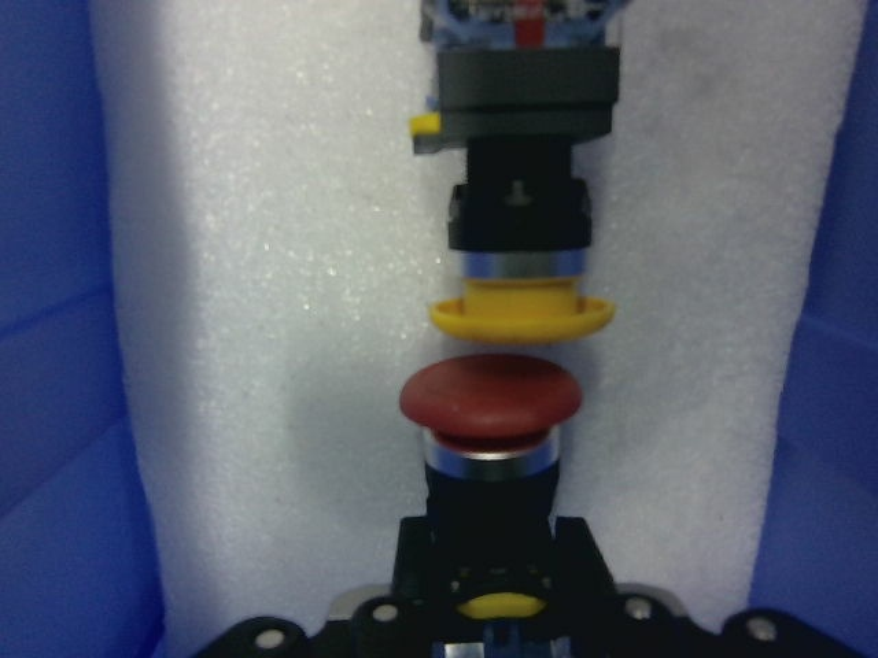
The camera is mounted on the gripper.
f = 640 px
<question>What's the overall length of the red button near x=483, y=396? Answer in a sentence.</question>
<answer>It measures roughly 3.8 cm.</answer>
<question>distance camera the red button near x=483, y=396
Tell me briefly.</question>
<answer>13.0 cm.</answer>
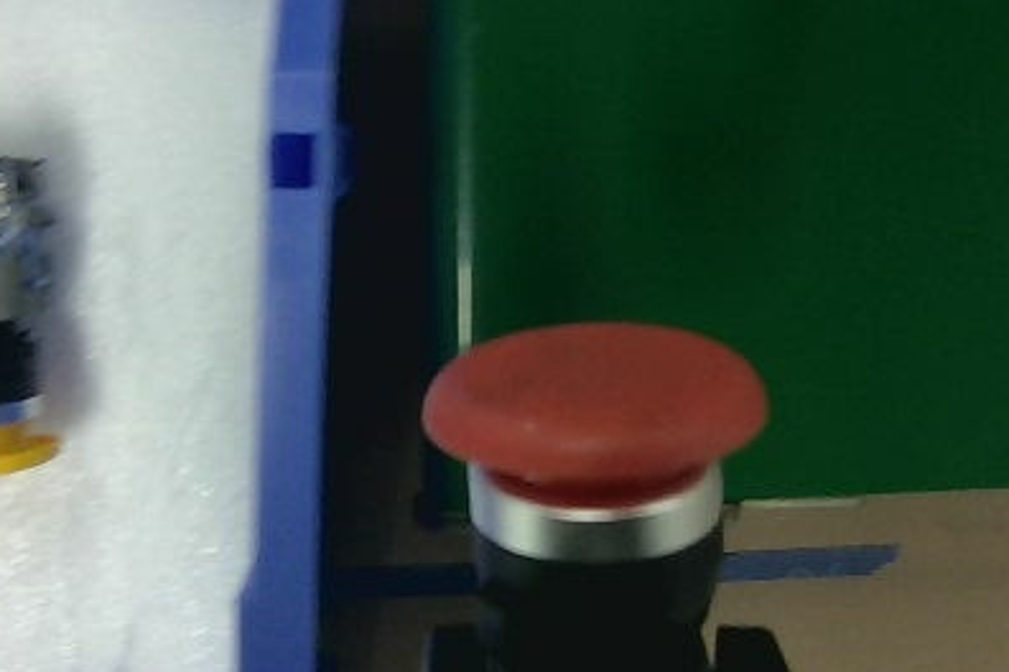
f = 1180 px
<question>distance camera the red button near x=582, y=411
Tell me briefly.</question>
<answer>12.7 cm.</answer>
